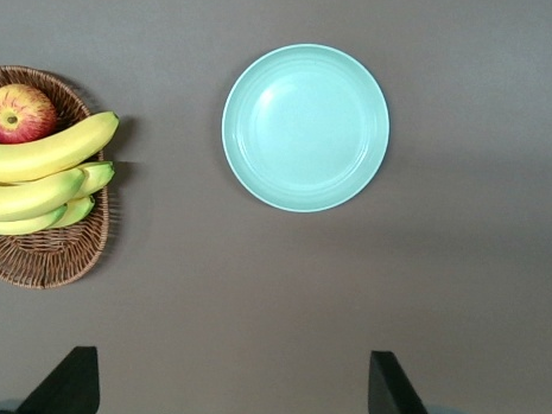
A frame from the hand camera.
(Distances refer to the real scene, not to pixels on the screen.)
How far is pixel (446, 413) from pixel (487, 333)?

133 mm

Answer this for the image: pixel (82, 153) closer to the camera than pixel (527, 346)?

yes

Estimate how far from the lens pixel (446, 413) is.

662 mm

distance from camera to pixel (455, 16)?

541 mm

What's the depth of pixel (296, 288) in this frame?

621 mm

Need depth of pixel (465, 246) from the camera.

605 mm

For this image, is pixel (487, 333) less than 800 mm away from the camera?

yes

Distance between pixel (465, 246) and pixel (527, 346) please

175 mm

